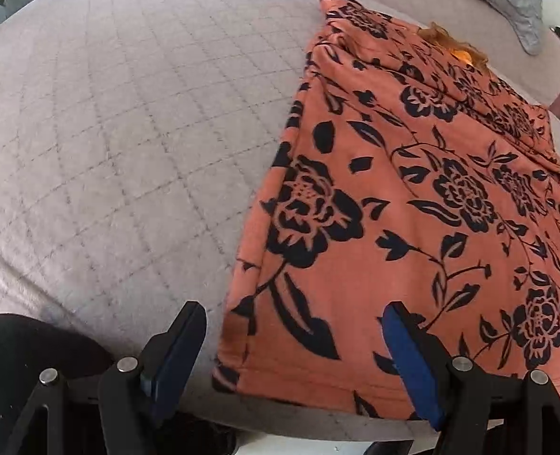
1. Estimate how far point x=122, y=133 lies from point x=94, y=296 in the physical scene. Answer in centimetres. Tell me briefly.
From point x=94, y=296 to point x=122, y=133 it is 10.9 centimetres.
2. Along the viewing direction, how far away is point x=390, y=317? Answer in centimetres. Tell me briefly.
The depth of point x=390, y=317 is 10.0 centimetres.
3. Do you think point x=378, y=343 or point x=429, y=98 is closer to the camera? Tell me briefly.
Between point x=378, y=343 and point x=429, y=98, the one more in the foreground is point x=378, y=343.
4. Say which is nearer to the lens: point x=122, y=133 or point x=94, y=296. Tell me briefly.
Of the two, point x=122, y=133 and point x=94, y=296, the one nearest the camera is point x=94, y=296.
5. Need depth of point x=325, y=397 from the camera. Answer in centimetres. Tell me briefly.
From the viewpoint of this photo, point x=325, y=397 is 11.8 centimetres away.
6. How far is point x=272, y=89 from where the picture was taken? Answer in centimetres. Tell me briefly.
In camera coordinates, point x=272, y=89 has a depth of 21.9 centimetres.
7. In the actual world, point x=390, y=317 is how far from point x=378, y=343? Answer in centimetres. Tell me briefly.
The estimated distance from point x=378, y=343 to point x=390, y=317 is 4.7 centimetres.
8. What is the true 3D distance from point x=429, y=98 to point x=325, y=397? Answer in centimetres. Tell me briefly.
A string stretched from point x=429, y=98 to point x=325, y=397 would measure 26.8 centimetres.
